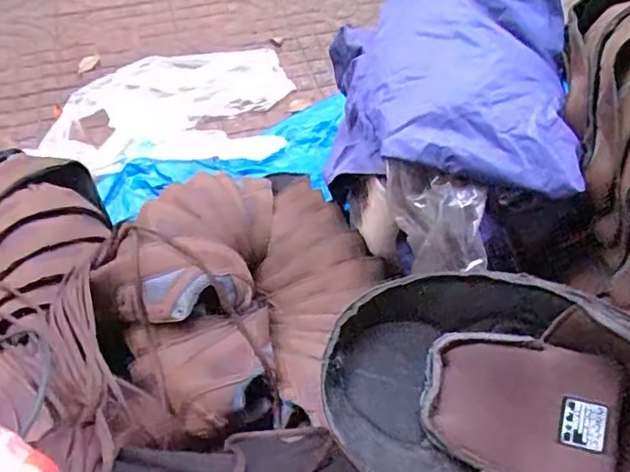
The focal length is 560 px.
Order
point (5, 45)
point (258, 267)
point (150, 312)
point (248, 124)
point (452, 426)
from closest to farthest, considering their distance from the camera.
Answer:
1. point (452, 426)
2. point (150, 312)
3. point (258, 267)
4. point (248, 124)
5. point (5, 45)

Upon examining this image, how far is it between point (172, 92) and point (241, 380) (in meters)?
0.678

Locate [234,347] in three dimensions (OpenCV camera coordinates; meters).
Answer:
(-0.090, 0.123, 0.617)

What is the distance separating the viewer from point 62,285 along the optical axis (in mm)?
653

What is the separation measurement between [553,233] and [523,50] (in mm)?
218

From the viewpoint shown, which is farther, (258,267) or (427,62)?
(258,267)

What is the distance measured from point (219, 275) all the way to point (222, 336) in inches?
2.67

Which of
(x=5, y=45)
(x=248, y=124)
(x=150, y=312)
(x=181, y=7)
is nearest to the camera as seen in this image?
(x=150, y=312)

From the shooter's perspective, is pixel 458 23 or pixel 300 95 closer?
pixel 458 23

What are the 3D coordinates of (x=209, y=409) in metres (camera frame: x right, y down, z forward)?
(-0.113, 0.186, 0.596)

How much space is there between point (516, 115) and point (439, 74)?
98mm

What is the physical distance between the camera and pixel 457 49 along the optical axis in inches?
25.42

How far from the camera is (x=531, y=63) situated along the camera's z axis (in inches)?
25.21

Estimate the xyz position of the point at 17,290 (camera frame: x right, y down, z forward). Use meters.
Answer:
(-0.353, 0.065, 0.662)

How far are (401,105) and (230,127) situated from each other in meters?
0.514

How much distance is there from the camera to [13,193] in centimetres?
71.7

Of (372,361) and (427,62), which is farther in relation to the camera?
(427,62)

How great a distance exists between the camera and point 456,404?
0.347 m

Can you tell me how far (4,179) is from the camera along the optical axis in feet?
2.411

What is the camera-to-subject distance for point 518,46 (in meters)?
0.656

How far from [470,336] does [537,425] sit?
67 millimetres

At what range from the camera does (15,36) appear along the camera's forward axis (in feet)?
4.046

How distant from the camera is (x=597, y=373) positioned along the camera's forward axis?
1.162 ft
